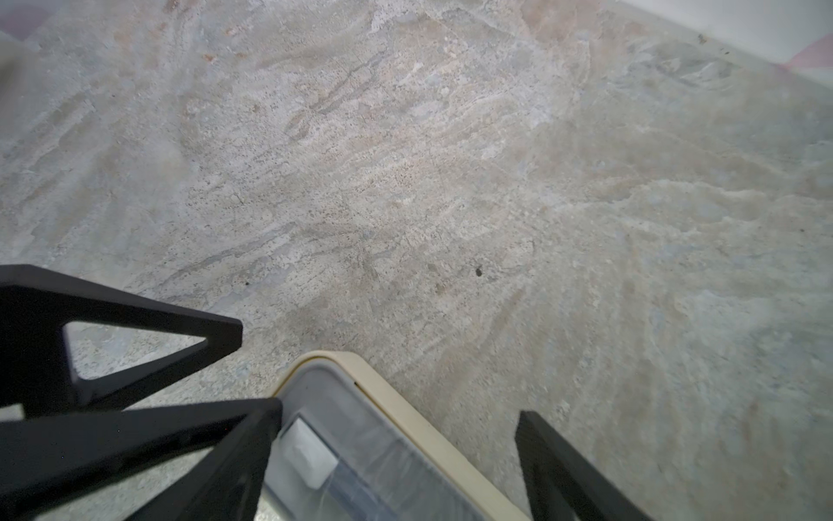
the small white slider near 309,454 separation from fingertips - 0.039 meters
